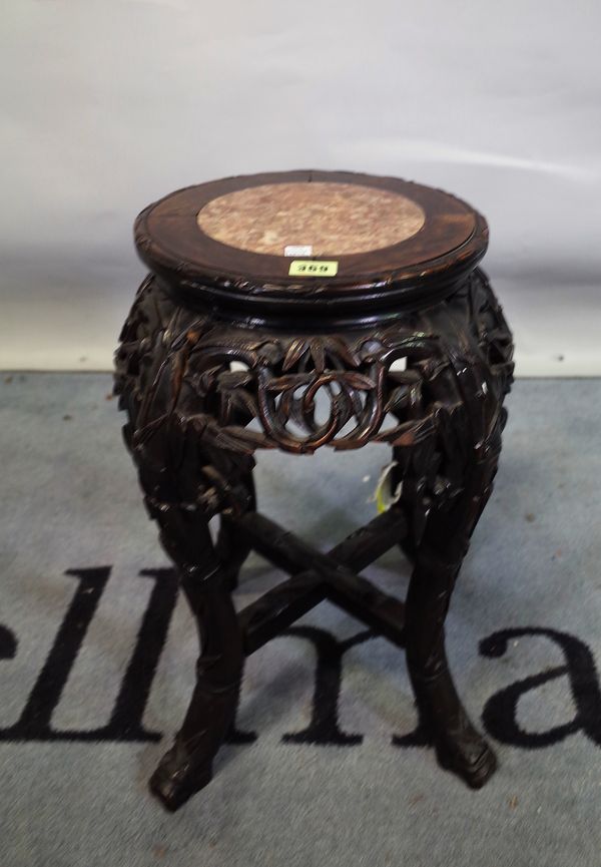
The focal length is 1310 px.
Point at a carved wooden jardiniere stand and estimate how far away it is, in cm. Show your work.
Pixel: (266, 377)
Opposite edges: (206, 778), (312, 171)
Span in the image = √((312 − 206)² + (778 − 171)²) = 616 px
Real span ≈ 52.5 cm
Distance = focal length × real span ÷ span in the image = 1310 × 52.5 ÷ 616 = 111.6 cm
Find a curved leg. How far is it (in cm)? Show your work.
Pixel: (430, 627)
Opposite edges: (445, 766), (499, 432)
Span in the image = √((499 − 445)² + (766 − 432)²) = 338 px
Real span ≈ 32.6 cm
Distance = focal length × real span ÷ span in the image = 1310 × 32.6 ÷ 338 = 126.3 cm
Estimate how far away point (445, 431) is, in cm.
108.6
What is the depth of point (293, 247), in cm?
112.5
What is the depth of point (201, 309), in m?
1.095
